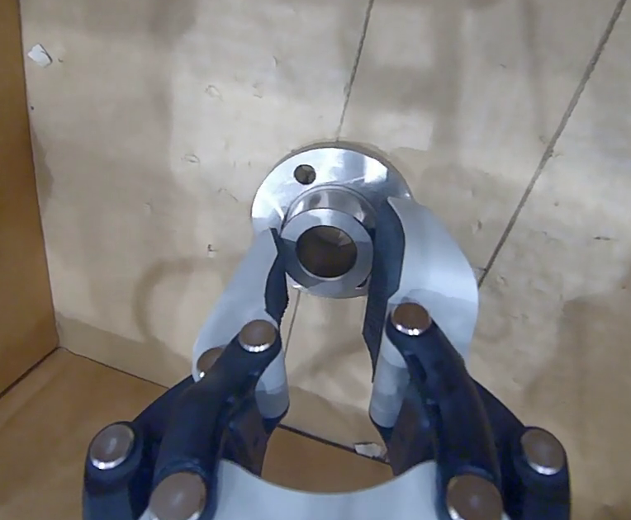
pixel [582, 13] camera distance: 8.9 centimeters.
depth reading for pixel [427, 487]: 6.4 centimeters.
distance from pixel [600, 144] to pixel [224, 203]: 12.3 centimeters.
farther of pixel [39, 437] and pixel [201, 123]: Pixel [39, 437].
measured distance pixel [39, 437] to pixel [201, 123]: 14.9 centimeters.
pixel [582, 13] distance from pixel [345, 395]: 16.4 centimeters.
